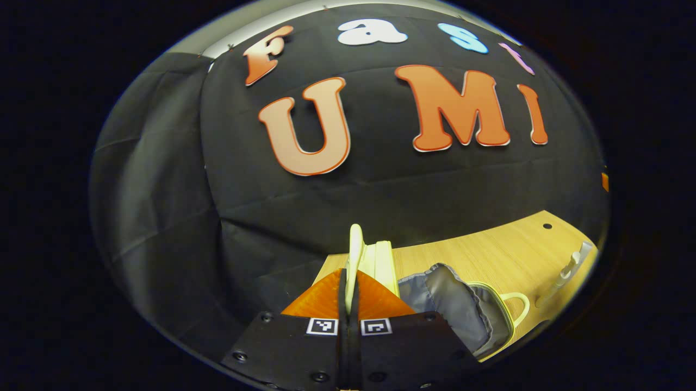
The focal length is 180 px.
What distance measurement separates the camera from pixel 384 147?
17.77 inches

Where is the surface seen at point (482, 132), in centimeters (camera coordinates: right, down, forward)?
(40.7, -22.5, 37.2)

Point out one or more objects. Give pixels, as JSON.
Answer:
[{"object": "yellow handle", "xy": [516, 304]}]

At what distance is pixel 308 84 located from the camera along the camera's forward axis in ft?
1.290

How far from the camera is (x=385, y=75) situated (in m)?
0.364

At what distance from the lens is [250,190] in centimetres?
53.1

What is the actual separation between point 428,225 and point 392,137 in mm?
340

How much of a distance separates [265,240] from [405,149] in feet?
1.973

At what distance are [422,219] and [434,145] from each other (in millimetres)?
266

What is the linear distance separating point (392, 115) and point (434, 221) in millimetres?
398

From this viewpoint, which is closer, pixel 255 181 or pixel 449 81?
pixel 449 81

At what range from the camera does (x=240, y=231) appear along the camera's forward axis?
565mm

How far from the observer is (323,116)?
16.69 inches

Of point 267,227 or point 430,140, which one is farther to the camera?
point 267,227

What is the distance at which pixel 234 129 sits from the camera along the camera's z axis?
45.7cm

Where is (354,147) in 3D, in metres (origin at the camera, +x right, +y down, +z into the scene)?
(0.020, -0.158, 0.458)

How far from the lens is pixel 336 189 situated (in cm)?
50.8
